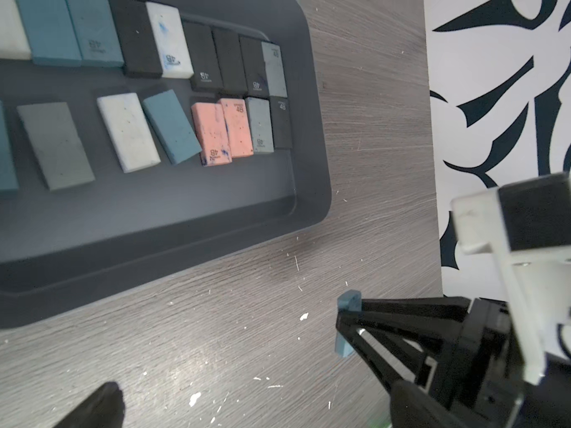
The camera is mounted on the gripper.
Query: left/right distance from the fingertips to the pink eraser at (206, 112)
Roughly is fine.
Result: left by 4cm
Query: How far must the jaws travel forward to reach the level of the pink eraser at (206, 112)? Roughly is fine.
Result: 18cm
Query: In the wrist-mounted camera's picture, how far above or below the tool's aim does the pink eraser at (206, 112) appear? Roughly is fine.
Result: up by 7cm
